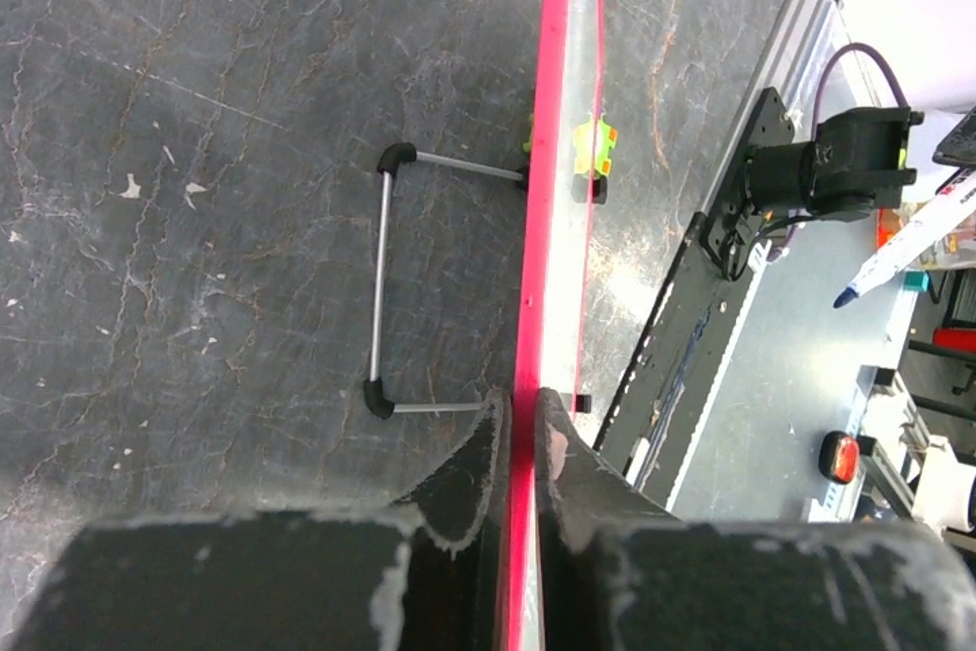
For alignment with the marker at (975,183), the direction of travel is right.
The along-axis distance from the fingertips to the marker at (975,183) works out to 2.2 inches.
